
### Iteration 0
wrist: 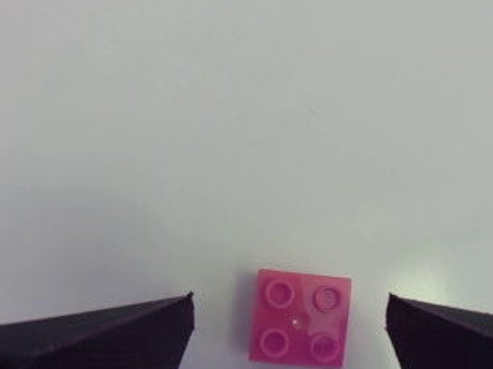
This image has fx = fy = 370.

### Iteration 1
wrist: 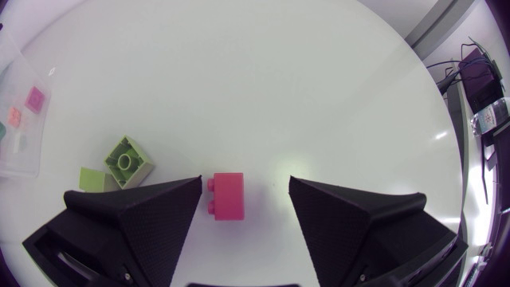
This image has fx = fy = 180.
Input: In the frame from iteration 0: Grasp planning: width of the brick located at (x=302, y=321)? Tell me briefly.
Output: Something like 3 centimetres.
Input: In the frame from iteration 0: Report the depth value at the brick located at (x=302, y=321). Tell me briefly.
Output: I'd say 11 centimetres.
